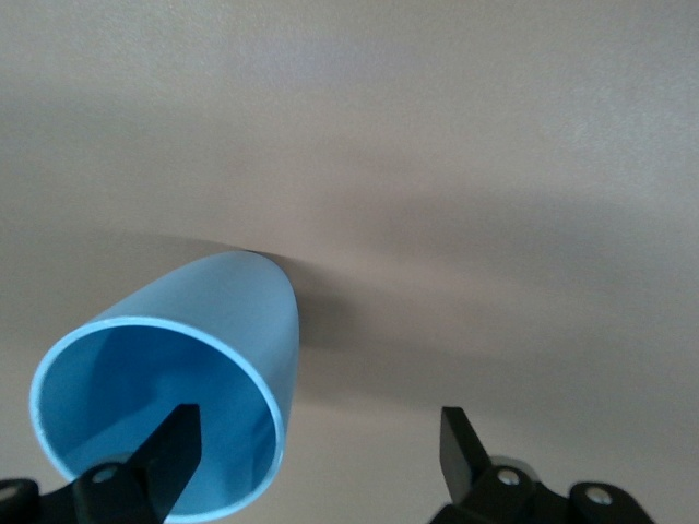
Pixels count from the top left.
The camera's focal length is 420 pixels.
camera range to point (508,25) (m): 0.181
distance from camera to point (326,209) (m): 0.210
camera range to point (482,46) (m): 0.184
